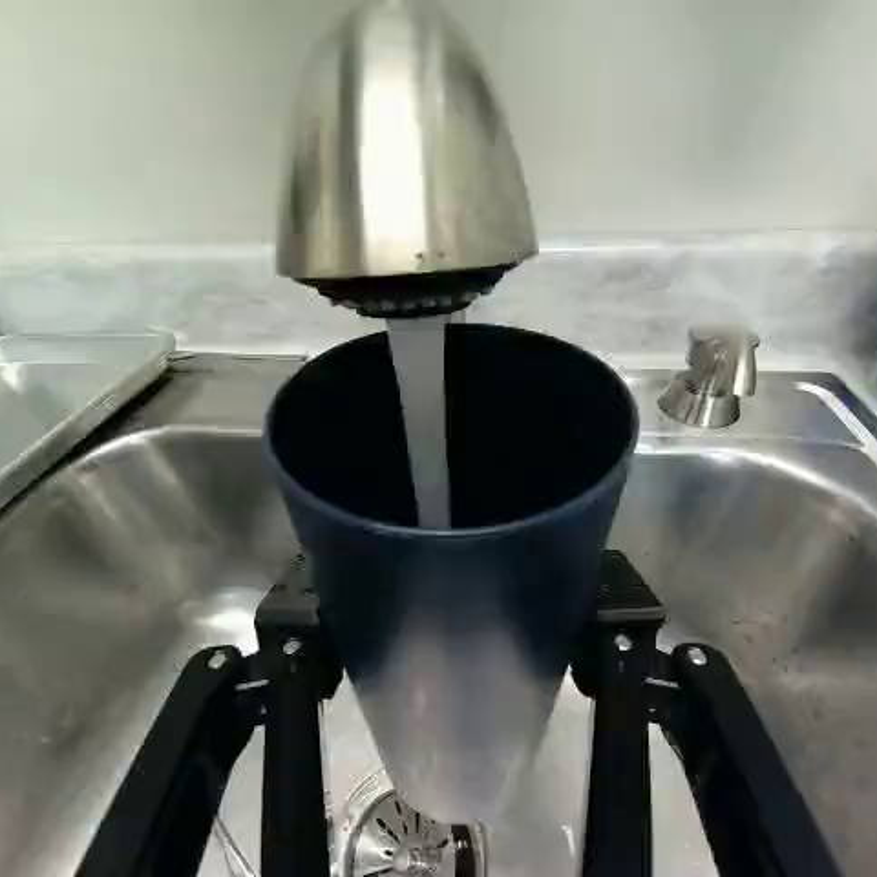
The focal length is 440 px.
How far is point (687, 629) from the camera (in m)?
0.352
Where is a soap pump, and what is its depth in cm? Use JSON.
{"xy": [711, 375], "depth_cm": 28.3}
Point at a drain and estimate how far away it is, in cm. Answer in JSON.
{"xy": [395, 837], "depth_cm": 31.1}
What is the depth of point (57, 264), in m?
0.403
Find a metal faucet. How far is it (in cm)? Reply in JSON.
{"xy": [406, 154], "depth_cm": 7.5}
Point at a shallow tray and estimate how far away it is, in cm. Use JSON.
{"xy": [24, 428], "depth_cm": 34.5}
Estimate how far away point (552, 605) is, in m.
0.086
